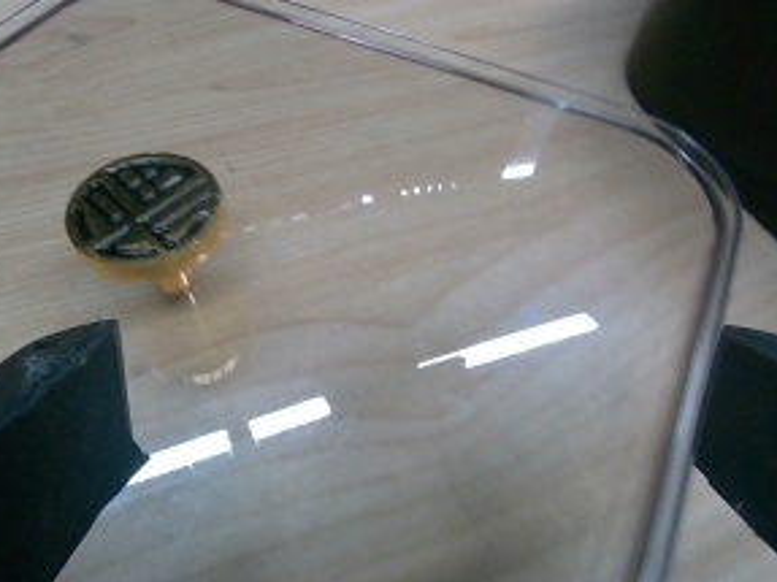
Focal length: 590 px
From the lens, the round gold knob is about 0.124 m away.
Side to side, the width of the round gold knob is about 0.033 m.
